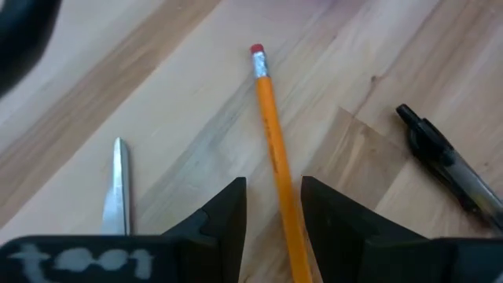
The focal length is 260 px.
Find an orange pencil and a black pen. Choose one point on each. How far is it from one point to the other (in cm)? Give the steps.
Orange pencil: pixel (270, 134), depth ≈ 11.9 cm
Black pen: pixel (444, 160), depth ≈ 11.0 cm
Offset in the image plane ≈ 7.6 cm
Depth offset = 11.9 − 11.0 = 0.9 cm
Straight-line distance = √(offset in the image plane² + depth offset²) = √(7.6² + 0.9²) = 7.7 cm
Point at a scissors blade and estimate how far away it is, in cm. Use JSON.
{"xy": [119, 185], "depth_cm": 11.6}
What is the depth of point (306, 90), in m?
0.128
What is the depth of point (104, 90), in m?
0.131
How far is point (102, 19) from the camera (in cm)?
14.1
